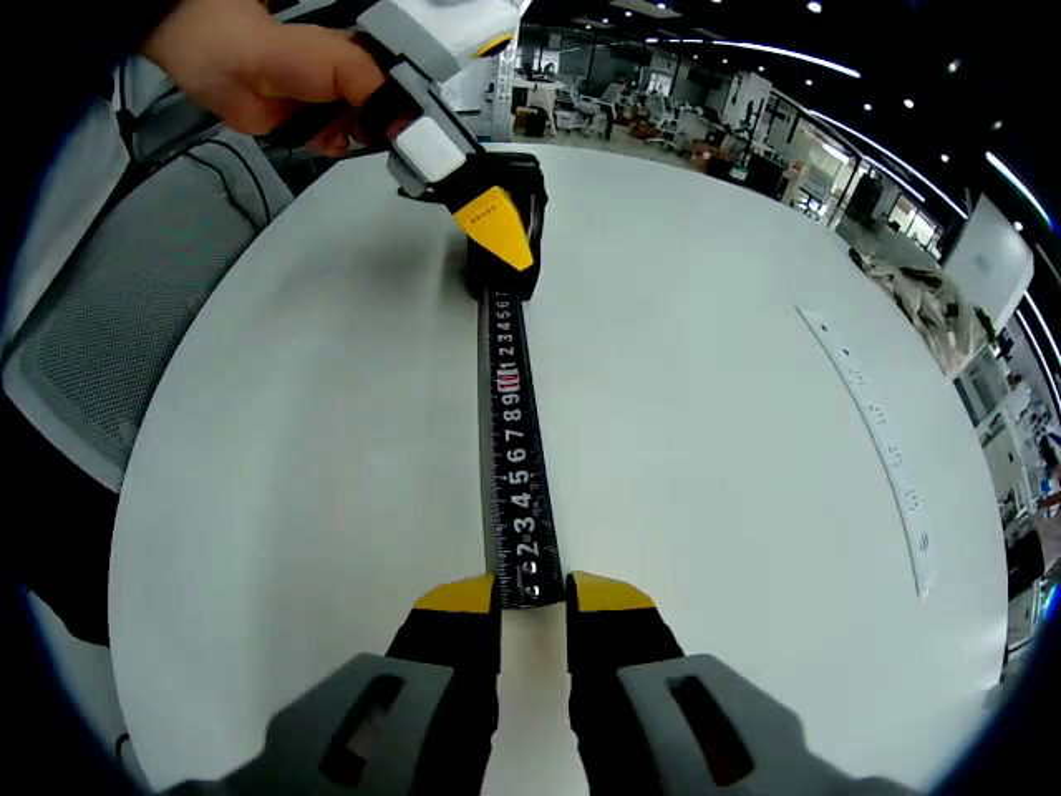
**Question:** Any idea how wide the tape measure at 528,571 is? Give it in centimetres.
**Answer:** 2.4

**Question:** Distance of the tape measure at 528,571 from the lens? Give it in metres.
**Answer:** 0.111

